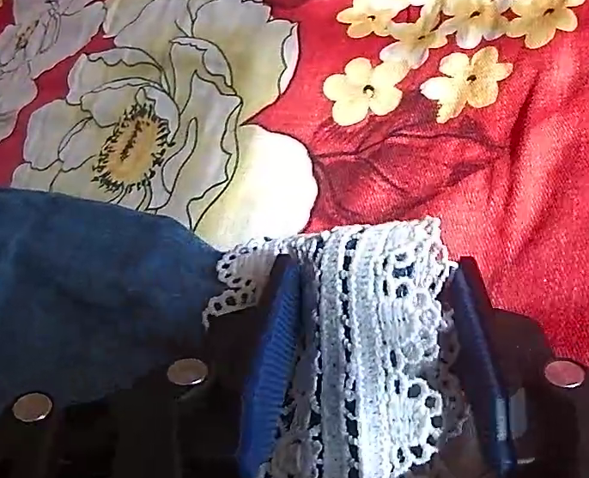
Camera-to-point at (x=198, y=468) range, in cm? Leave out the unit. 7.1
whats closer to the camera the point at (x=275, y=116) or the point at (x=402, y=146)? point at (x=402, y=146)
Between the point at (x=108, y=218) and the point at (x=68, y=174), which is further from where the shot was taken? point at (x=68, y=174)
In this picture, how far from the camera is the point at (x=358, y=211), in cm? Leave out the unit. 14.5
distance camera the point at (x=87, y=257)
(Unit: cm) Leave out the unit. 16.9
